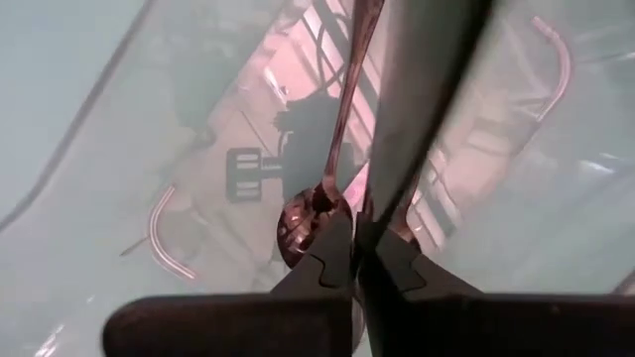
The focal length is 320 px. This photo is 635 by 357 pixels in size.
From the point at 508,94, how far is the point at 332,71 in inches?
3.86

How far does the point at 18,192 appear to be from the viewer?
0.18 m

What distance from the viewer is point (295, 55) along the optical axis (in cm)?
17.1

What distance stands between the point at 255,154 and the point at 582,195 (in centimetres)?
19.2

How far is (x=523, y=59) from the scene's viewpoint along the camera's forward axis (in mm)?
172

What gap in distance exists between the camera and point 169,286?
0.616ft

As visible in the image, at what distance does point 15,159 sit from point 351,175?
18.6cm

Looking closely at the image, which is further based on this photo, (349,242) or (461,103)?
(461,103)

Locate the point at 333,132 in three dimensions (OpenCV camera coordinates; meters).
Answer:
(0.011, -0.025, 0.178)

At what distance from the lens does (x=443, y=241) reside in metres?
0.19

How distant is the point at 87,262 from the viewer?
18.4 centimetres

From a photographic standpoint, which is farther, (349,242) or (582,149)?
(582,149)

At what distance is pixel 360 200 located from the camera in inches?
7.18

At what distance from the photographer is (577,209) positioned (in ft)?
0.61

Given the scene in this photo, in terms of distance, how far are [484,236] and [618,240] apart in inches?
3.04

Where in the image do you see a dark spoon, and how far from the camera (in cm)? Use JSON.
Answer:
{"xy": [305, 226], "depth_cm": 16.2}

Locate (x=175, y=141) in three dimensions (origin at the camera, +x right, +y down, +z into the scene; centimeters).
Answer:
(-7.7, -2.0, 17.6)
